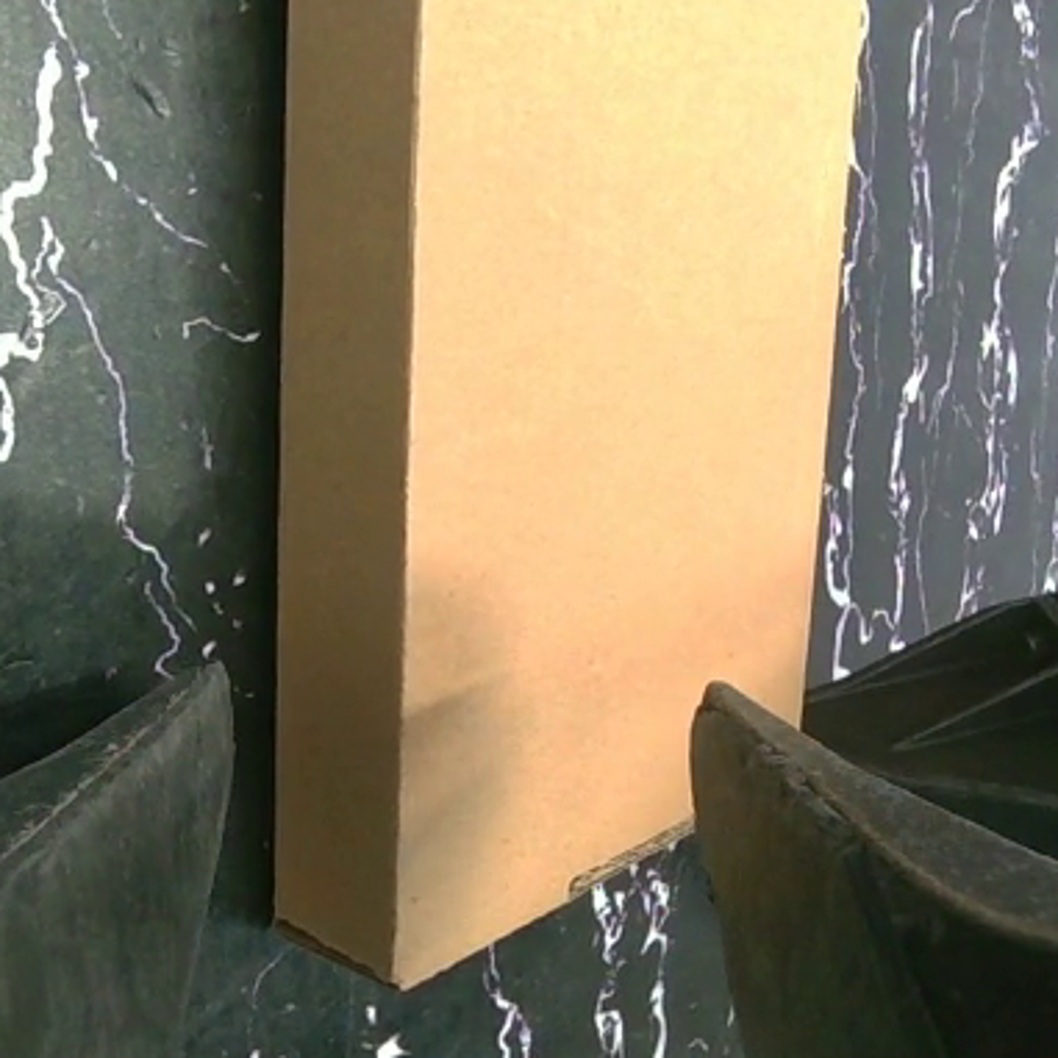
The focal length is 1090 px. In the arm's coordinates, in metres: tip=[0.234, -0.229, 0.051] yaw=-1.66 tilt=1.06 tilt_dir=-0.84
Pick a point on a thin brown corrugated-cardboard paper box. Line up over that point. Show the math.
Thin brown corrugated-cardboard paper box: at (573, 131)
Going straight down, the gripper lands at: (423, 698)
Offset right in the picture ≈ 0.030 m
Offset up in the picture ≈ 0.081 m
Picture right, in the arm's axes = (cos(yaw), sin(yaw)) = (cos(-1.66), sin(-1.66)) = (-0.089, -0.996)
Picture up, in the arm's axes = (-sin(yaw), cos(yaw)) = (0.996, -0.089)
Move = offset right × picture right + offset up × picture up = 0.030 × (-0.089, -0.996) + 0.081 × (0.996, -0.089) = (0.078, -0.037) m
Goal = tip + move = (0.234, -0.229) + (0.078, -0.037) = (0.312, -0.266) m
Length of the move = √(0.078² + (-0.037)²) = 0.086 m
Lined up already (within 0.02 m)? 0.086 ≥ 0.02, so no
